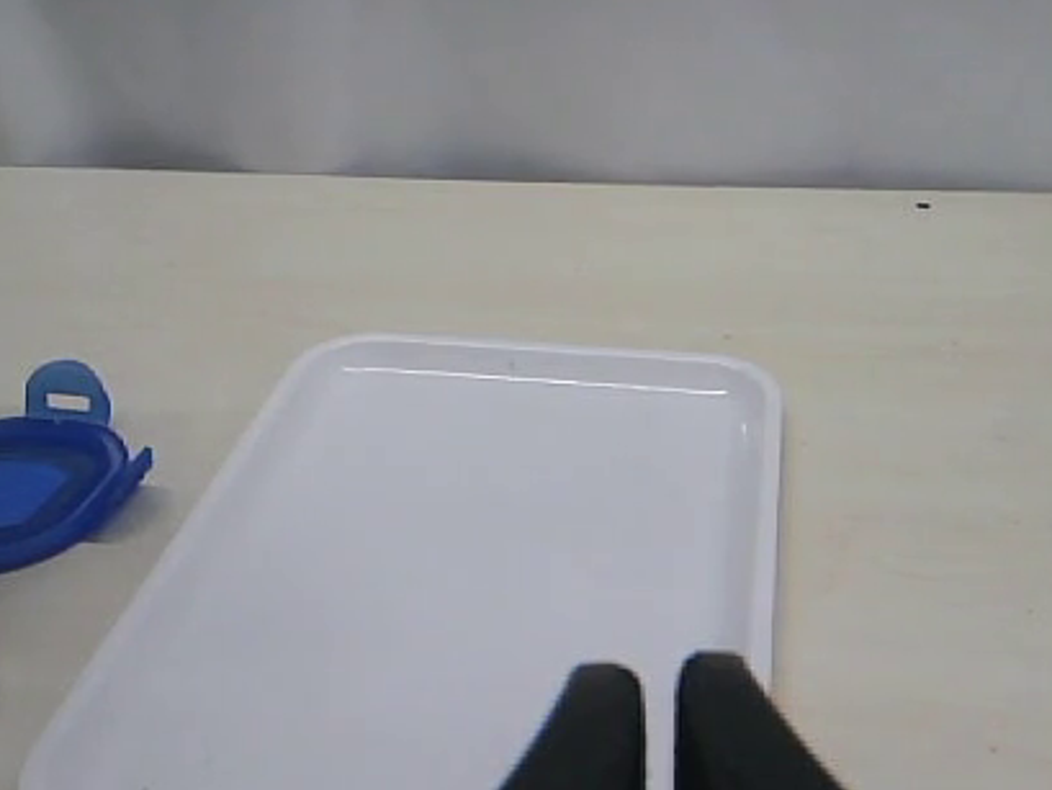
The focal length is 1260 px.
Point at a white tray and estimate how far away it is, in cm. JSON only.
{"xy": [443, 521], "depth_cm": 45.9}
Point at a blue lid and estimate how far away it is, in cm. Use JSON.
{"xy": [32, 482], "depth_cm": 47.4}
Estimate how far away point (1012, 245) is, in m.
0.646
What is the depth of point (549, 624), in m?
0.414
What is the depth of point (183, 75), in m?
0.687
